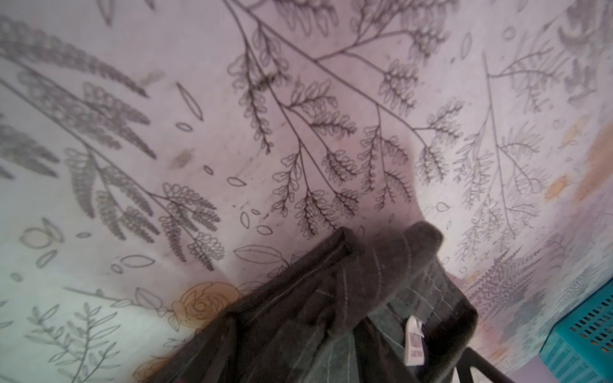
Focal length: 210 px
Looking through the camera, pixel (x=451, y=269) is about 152 mm away.
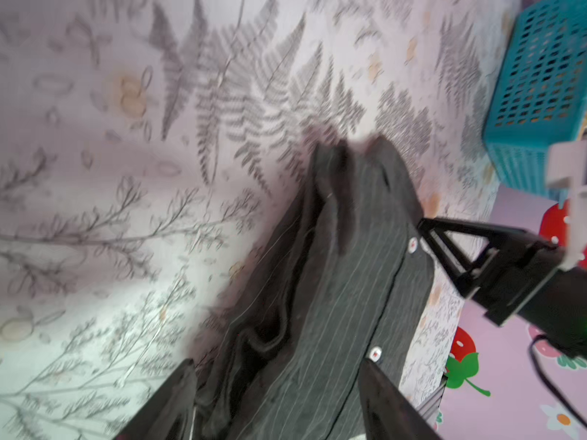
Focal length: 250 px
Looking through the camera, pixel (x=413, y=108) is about 259 mm away.
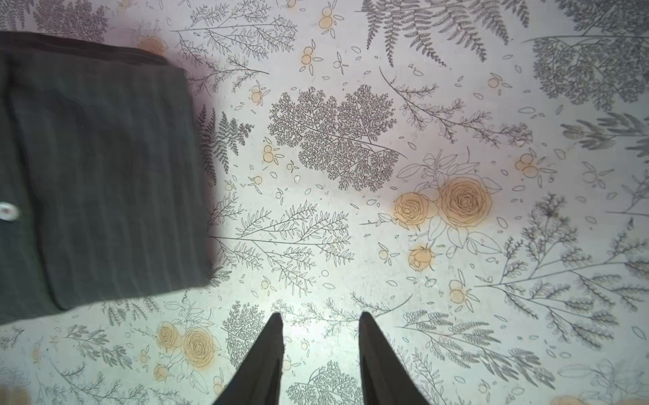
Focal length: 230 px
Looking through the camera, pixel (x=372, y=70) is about 208 mm away.
